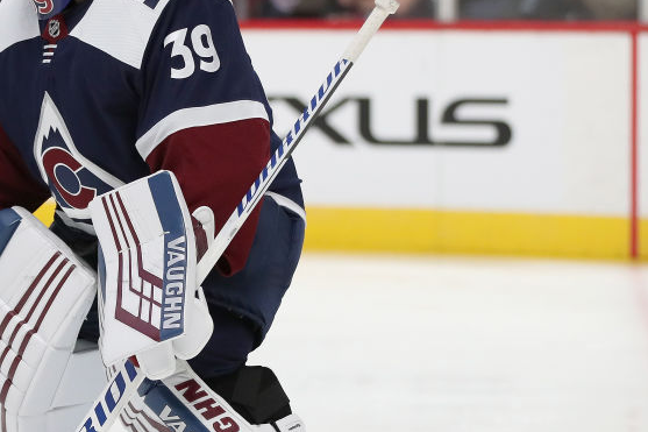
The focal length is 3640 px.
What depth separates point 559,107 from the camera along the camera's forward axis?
1258 centimetres

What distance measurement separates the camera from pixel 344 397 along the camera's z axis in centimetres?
824

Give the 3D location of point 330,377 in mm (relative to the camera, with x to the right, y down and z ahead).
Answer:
(17, 387, 8721)

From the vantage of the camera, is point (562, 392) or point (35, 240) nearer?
point (35, 240)

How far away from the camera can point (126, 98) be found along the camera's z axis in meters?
5.01

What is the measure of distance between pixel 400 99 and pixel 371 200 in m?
0.42

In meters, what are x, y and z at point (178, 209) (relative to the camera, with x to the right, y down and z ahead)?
(-0.19, -0.01, 4.68)

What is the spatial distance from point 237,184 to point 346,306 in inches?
231

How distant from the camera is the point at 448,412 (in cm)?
792

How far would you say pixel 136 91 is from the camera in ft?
16.4

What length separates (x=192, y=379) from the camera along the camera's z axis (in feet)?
16.5

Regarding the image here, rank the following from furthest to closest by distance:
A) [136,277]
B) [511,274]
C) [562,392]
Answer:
1. [511,274]
2. [562,392]
3. [136,277]

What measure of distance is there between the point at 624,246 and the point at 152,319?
26.2 ft

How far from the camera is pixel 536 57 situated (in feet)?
41.4

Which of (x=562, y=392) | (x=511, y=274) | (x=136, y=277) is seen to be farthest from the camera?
(x=511, y=274)

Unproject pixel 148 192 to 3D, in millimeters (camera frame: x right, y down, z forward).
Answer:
(-226, -30, 4680)

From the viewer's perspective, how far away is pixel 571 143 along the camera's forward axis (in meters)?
12.6

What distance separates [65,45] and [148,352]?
55 centimetres

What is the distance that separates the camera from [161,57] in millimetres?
4922

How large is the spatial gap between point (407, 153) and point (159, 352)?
26.4 ft

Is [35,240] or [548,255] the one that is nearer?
[35,240]

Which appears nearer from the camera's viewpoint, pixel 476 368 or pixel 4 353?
pixel 4 353

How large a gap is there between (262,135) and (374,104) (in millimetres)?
7875
